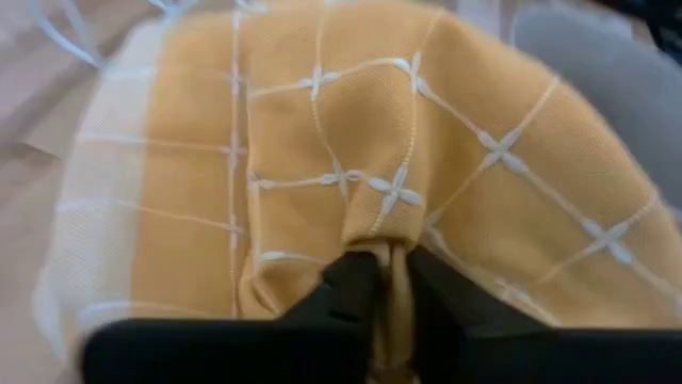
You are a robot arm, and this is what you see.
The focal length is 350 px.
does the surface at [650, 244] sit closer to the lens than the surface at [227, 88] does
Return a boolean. true
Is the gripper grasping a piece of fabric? Yes, it is.
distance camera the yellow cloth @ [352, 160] Roughly 11.0 centimeters.
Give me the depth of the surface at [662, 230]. It's 9.9 centimeters away.
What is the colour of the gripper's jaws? The gripper's jaws are black.
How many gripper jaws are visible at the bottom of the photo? Two jaws.
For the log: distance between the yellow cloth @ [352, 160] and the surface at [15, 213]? roughly 18.3 centimeters
